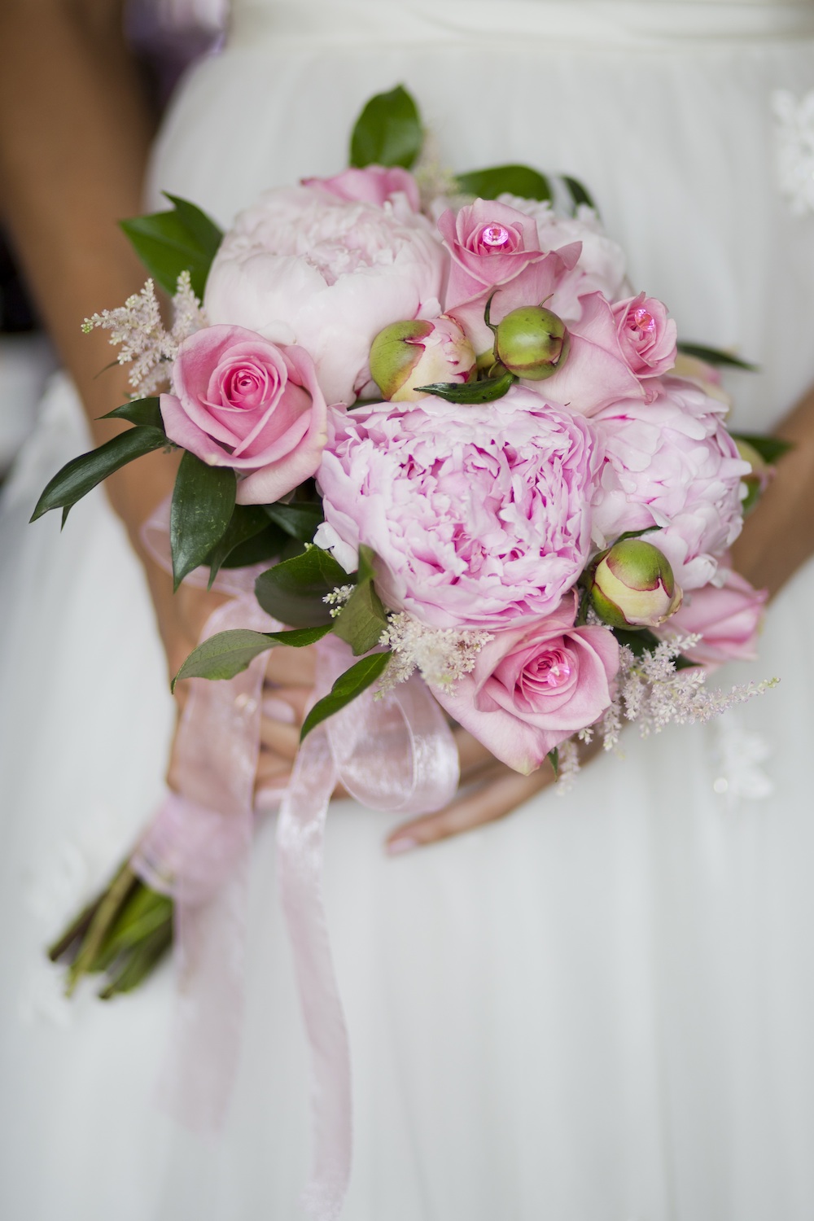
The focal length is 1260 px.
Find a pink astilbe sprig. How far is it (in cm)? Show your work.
Location: (150, 332)
Endpoints: (124, 364), (190, 280)
Apparent span = √((190 − 124)² + (364 − 280)²) = 107 px
Physical span ≈ 4.2 cm
Depth = focal length × physical span / apparent span = 1260 × 4.2 / 107 = 49.5 cm
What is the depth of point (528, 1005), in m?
0.608
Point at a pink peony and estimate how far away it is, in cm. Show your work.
Location: (464, 503)
Endpoints: (317, 476), (588, 527)
Apparent span = √((588 − 317)² + (527 − 476)²) = 276 px
Physical span ≈ 9.5 cm
Depth = focal length × physical span / apparent span = 1260 × 9.5 / 276 = 43.4 cm
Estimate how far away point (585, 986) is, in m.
0.612
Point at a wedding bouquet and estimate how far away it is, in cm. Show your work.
Location: (431, 461)
Endpoints: (175, 198), (663, 723)
Apparent span = √((663 − 175)² + (723 − 198)²) = 717 px
Physical span ≈ 26.5 cm
Depth = focal length × physical span / apparent span = 1260 × 26.5 / 717 = 46.6 cm
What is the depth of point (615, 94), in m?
0.689
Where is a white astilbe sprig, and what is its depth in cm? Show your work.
Location: (667, 691)
Endpoints: (613, 700), (776, 679)
Apparent span = √((776 − 613)² + (700 − 679)²) = 164 px
Physical span ≈ 6.2 cm
Depth = focal length × physical span / apparent span = 1260 × 6.2 / 164 = 47.6 cm
